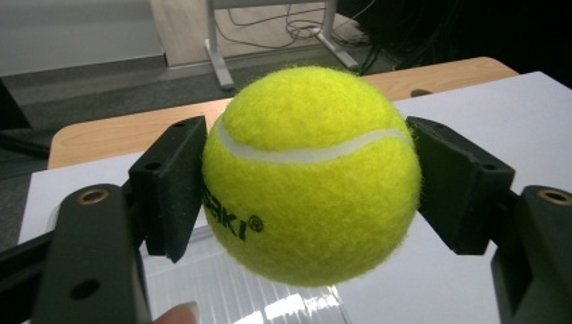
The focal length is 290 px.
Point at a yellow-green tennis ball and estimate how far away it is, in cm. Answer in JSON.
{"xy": [312, 172], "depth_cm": 7.6}
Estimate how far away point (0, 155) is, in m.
1.196
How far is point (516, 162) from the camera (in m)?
0.376
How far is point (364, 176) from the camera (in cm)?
7.7
